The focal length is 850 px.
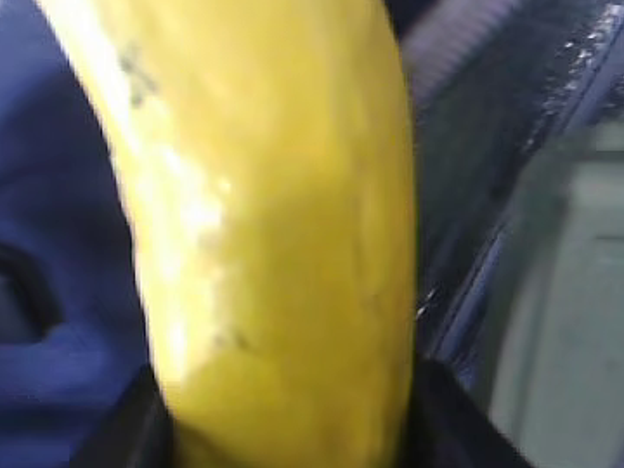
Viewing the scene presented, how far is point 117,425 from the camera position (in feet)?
0.315

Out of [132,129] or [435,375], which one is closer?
[132,129]

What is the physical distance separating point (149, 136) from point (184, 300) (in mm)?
17

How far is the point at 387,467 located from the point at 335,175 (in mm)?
36

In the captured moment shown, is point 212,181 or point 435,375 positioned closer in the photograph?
point 212,181

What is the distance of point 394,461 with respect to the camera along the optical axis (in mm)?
104

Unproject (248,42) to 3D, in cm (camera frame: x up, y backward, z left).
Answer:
(1.8, -7.9, 0.6)

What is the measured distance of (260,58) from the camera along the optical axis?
80 millimetres

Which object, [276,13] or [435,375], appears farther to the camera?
[435,375]

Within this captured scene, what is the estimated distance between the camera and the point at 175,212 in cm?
8.4

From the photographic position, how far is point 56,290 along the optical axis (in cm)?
17.6

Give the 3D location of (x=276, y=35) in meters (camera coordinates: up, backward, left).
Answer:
(0.019, -0.080, 0.003)

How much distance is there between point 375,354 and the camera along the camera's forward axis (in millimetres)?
92

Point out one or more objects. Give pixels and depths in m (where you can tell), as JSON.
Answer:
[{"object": "yellow banana", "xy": [259, 163], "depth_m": 0.082}, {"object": "lunch box", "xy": [604, 321]}]

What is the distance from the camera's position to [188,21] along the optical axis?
0.079 metres

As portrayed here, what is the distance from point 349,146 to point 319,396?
0.087ft

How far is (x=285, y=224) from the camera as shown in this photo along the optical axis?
84mm
